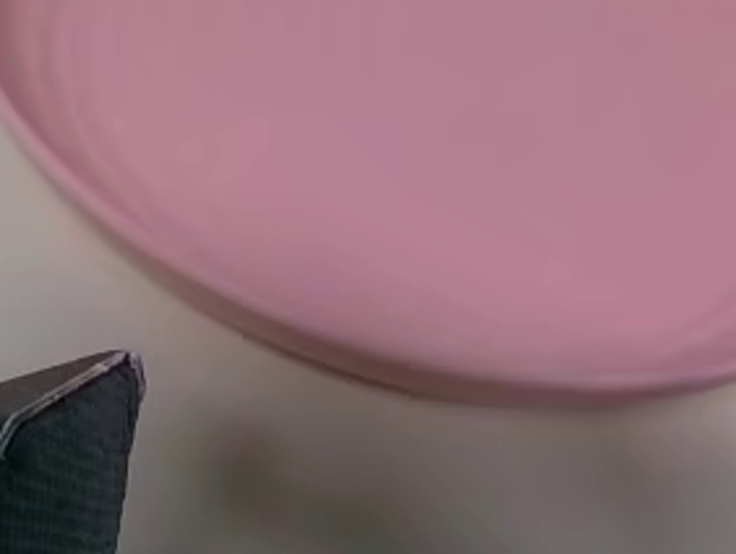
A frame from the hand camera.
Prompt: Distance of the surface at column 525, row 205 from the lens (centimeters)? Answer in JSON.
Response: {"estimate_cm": 19.1}

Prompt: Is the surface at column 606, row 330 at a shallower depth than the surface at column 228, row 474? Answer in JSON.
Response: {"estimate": false}

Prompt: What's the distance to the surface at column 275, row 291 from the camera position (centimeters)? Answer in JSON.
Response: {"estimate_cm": 16.0}

